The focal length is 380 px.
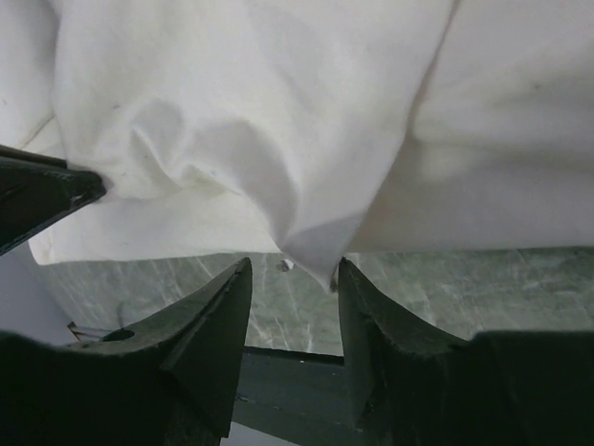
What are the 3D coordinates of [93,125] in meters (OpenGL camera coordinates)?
(-0.098, 0.047, -0.182)

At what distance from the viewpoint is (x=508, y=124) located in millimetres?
104

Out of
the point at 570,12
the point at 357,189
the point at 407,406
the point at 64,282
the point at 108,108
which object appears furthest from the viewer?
the point at 64,282

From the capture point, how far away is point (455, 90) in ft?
0.35

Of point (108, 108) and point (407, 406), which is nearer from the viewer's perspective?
point (407, 406)

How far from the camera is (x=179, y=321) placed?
3.41 inches

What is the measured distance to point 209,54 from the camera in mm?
141

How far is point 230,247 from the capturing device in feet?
0.71

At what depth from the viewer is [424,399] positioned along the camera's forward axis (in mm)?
49

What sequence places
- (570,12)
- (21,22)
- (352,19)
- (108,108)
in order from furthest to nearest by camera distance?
(21,22)
(108,108)
(352,19)
(570,12)

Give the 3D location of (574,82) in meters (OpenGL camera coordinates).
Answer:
(0.068, 0.034, -0.089)

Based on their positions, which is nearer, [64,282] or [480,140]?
[480,140]

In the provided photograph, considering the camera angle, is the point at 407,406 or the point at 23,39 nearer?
the point at 407,406

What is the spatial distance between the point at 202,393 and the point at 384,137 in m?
0.09

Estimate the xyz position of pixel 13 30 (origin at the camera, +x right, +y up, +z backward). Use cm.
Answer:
(-18.3, 12.5, -24.6)

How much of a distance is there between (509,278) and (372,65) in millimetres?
94

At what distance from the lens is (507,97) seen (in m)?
0.10

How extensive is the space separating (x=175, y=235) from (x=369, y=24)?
197 millimetres

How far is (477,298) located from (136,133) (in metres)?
0.17

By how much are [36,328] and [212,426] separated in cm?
81.1

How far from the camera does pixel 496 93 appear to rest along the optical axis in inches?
3.93

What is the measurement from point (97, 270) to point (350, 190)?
404 millimetres

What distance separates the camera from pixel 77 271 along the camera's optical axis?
1.632 feet
